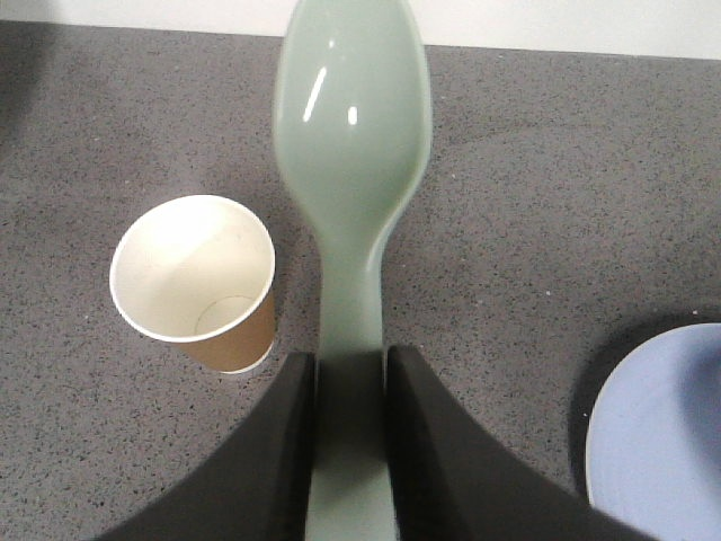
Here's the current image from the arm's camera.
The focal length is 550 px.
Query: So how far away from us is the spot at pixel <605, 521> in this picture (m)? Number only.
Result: 0.061
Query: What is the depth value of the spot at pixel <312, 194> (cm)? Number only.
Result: 15.2
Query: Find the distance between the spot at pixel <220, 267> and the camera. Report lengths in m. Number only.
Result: 0.376
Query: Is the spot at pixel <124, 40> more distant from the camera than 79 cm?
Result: No
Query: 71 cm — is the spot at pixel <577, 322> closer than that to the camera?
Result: Yes
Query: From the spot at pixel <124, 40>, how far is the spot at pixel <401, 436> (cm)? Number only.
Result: 57.7
